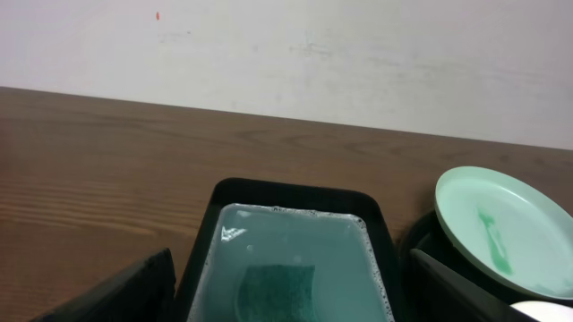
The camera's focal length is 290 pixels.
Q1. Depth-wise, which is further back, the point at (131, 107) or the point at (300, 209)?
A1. point at (131, 107)

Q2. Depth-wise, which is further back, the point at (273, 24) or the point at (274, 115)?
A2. point at (274, 115)

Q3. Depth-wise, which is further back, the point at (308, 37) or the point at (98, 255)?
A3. point at (308, 37)

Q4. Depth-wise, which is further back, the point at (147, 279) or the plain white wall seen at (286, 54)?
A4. plain white wall seen at (286, 54)

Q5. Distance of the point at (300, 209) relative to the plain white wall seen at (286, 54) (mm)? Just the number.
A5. 332

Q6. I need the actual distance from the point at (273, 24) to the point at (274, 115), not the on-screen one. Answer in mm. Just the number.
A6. 178

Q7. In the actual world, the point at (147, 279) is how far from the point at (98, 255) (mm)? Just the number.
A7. 252

